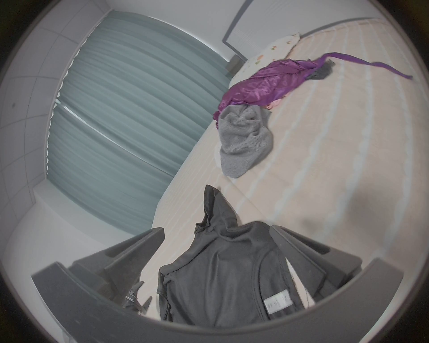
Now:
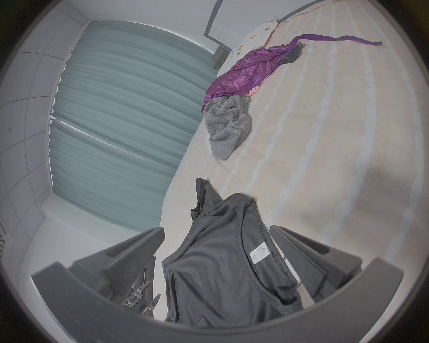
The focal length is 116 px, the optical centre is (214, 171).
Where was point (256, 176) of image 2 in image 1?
[280, 208]
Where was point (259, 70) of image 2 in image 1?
[283, 82]
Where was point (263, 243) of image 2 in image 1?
[285, 291]
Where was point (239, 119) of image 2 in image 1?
[262, 134]
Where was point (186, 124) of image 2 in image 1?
[191, 129]
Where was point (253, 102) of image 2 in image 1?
[275, 116]
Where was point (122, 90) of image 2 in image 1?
[130, 85]
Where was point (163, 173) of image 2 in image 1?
[160, 177]
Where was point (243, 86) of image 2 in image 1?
[264, 97]
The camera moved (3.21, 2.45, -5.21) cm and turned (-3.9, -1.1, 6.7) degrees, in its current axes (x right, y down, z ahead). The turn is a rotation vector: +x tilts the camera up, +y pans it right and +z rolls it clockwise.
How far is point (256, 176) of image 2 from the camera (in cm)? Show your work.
Same point in image 1: (280, 208)
Lens distortion: too large to triangulate
Estimated depth ≈ 21.6 cm
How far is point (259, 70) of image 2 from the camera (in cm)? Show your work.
Same point in image 1: (283, 82)
Lens distortion: too large to triangulate
Estimated depth ≈ 30.0 cm
